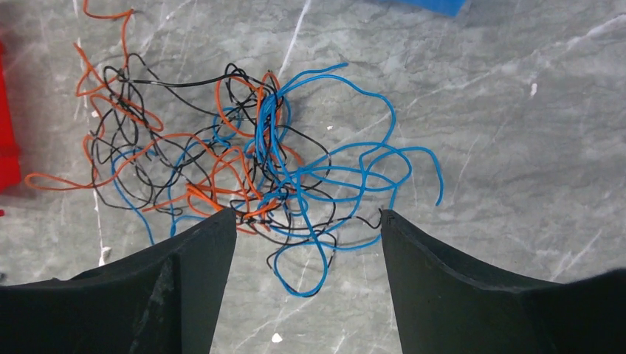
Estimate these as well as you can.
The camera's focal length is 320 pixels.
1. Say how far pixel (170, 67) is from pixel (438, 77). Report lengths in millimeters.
197 mm.
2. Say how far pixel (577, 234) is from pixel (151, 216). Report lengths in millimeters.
320 mm.
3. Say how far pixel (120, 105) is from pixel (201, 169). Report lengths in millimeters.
87 mm.
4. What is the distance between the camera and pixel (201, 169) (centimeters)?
25.6 cm.
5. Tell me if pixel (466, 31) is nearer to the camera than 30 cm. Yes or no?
Yes.
